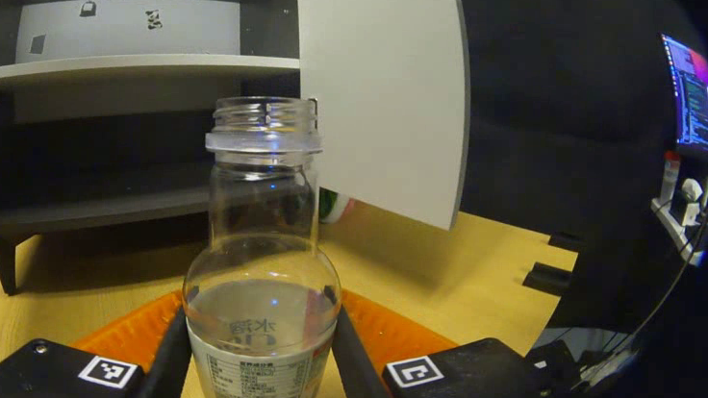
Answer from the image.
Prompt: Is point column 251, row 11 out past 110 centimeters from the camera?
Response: no

